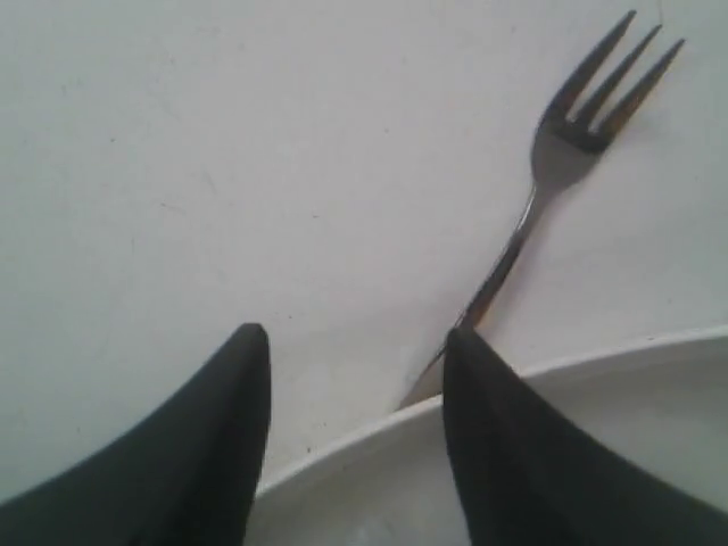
distance from camera to the fork near (x=528, y=216)?
17.2 centimeters or so.
Quick check: how far is the spot at (x=644, y=291) from the fork near (x=528, y=216)?
4.9 centimeters or so.
Using depth, how far is the spot at (x=435, y=71) from the spot at (x=337, y=83)?
roughly 2.9 centimeters
How far off is the spot at (x=435, y=71) from whoever took this picture?
Roughly 16.4 centimeters.
How far is the spot at (x=185, y=447) from the spot at (x=200, y=83)?
11.2 centimeters
How far away from the viewer does the spot at (x=644, y=291) sit?
It's 18.4 centimeters away.
What's the camera's distance to the spot at (x=332, y=510)?
I'd say 18.3 centimeters.
Tell me how far into the scene the spot at (x=185, y=447) sits, measured from the camera.
Approximately 7.8 centimeters.
